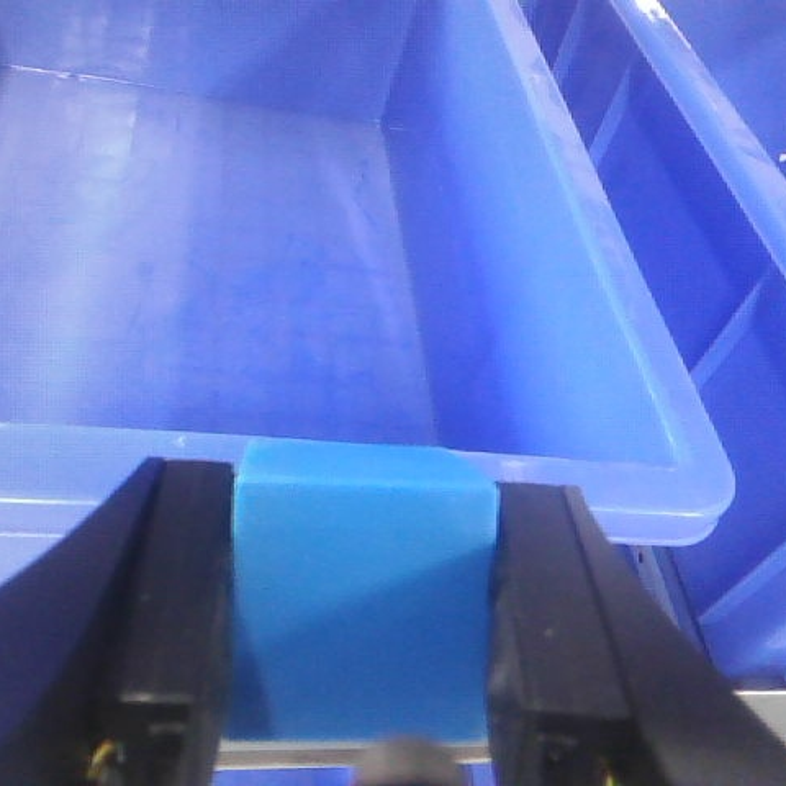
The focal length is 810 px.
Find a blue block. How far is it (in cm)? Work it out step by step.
Location: (365, 541)
Edges: (361, 737), (367, 446)
Size in the image = √((367 − 361)² + (737 − 446)²) = 291 px
True size ≈ 3.9 cm
Distance from the camera = focal length × true size / size in the image = 810 × 3.9 / 291 = 10.9 cm
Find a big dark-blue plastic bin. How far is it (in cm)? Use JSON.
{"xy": [732, 115], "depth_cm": 40.2}
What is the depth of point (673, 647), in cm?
7.9
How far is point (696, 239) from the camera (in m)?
0.406
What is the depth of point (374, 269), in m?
0.518
